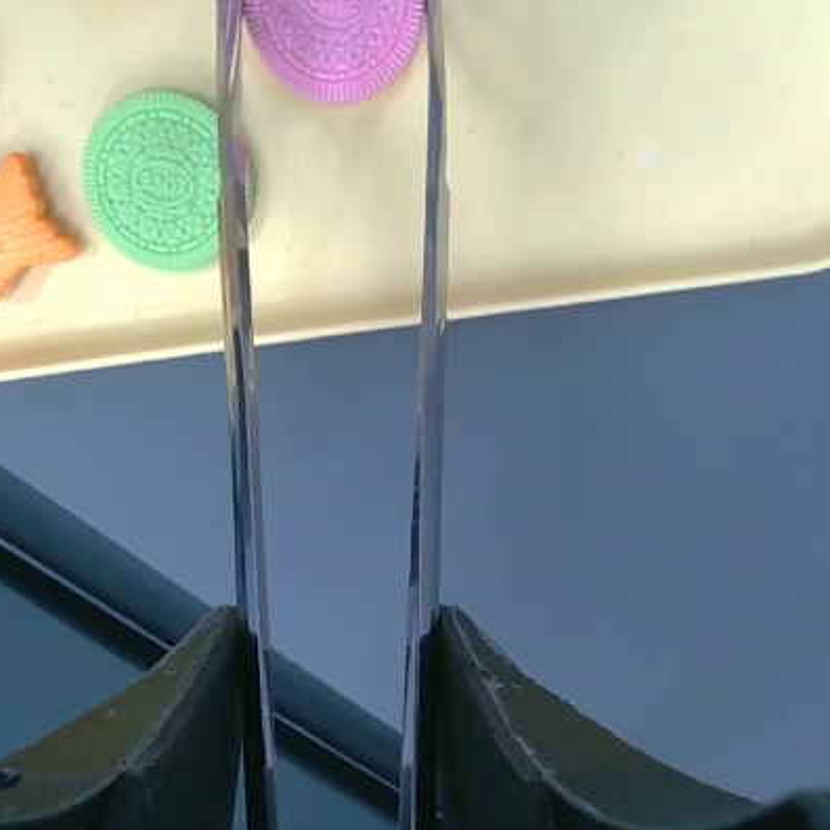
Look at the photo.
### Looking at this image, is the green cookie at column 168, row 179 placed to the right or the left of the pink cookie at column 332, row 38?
Left

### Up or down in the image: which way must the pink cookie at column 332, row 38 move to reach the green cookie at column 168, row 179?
Down

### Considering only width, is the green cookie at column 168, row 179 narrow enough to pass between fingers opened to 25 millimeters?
Nope

